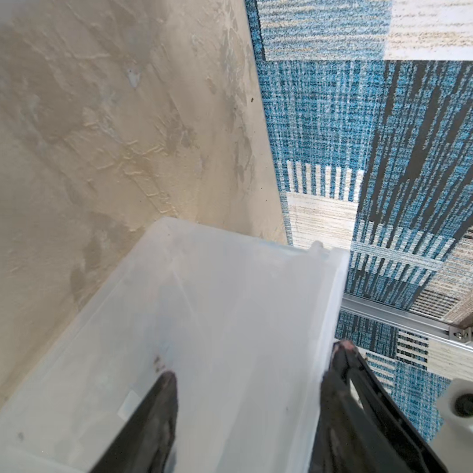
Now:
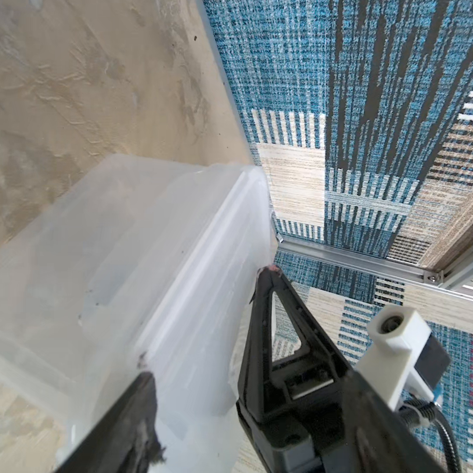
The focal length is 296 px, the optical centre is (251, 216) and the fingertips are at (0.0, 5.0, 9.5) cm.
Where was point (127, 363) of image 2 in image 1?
out of view
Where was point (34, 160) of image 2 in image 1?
[113, 237]
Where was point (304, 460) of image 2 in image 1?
out of view
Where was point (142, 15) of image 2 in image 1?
[215, 84]
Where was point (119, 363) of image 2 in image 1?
out of view
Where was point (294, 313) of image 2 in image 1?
[371, 397]
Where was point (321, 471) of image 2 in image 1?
out of view
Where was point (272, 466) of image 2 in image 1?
out of view
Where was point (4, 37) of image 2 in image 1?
[104, 118]
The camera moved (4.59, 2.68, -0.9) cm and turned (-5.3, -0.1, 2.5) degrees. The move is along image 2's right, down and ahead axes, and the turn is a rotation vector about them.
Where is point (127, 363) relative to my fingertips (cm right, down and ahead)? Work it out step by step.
Match in image 1: out of view, so can't triangulate
Estimated depth ≈ 9.6 cm
Right of the camera ≈ -4.0 cm
Down from the camera ≈ 4.5 cm
From the fingertips = (right, down, depth) − fingertips = (-4.0, 4.5, 9.6) − (0.0, 5.0, 9.5) = (-4.0, -0.5, 0.1) cm
Would closing now pinch that exact spot? maybe
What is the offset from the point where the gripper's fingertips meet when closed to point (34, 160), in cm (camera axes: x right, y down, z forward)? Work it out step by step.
Match in image 1: (113, 237)
Lens distortion: small
Corrected for the turn = (113, 237) rotated by (5.3, 0.1, -2.5) degrees = (115, 216)
Parallax in x = 115 − 34 = 81 px
Pixels from centre = 115 − 251 = -136 px
Depth = (focal length × move right − pixels from centre × move ahead) ÷ parallax = (296 × 4.59 − (-136) × (-0.9)) ÷ 81 = (1358.64 − 122.4) ÷ 81 = 1236.24 ÷ 81 = 15.3 cm
Right of the camera ≈ -11.2 cm
Down from the camera ≈ -2.7 cm
From the fingertips = (right, down, depth) − fingertips = (-11.2, -2.7, 15.3) − (0.0, 5.0, 9.5) = (-11.2, -7.7, 5.8) cm
Would closing now pinch that exact spot? no
